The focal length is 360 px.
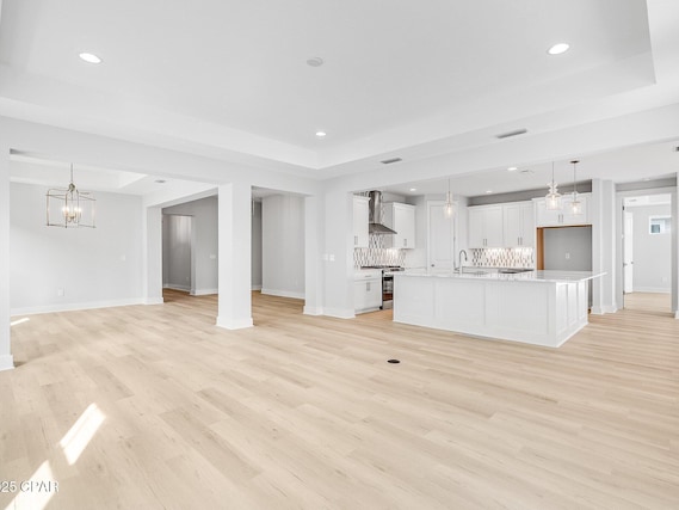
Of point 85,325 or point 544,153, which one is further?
point 85,325

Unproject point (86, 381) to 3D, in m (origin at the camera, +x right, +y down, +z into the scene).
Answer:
(-2.44, 1.23, 3.59)

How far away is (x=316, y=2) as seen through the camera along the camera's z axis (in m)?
2.50

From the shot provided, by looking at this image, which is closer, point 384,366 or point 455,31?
point 455,31

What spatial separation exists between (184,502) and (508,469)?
5.73 feet

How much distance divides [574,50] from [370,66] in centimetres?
178

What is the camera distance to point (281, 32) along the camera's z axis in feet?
9.39

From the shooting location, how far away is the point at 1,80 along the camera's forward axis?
11.4 feet

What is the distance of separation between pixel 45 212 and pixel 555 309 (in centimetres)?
956

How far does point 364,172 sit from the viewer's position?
21.5 feet

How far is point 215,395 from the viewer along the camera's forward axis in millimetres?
3174

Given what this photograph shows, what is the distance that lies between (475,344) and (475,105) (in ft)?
9.94

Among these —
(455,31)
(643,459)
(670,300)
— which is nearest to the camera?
(643,459)

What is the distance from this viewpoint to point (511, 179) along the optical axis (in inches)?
293

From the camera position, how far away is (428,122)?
185 inches

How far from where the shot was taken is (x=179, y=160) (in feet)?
17.4

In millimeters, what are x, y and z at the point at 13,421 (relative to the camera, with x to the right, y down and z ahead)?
(-2397, 1224, 2755)

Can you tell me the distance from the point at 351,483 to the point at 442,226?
812 centimetres

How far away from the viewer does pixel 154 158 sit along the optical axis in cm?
503

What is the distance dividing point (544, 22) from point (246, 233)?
489 centimetres

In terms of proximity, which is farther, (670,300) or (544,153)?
(670,300)

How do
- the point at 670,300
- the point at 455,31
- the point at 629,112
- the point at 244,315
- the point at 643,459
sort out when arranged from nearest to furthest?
the point at 643,459
the point at 455,31
the point at 629,112
the point at 244,315
the point at 670,300

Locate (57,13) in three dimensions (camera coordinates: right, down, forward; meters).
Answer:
(-2.03, -1.74, 2.69)
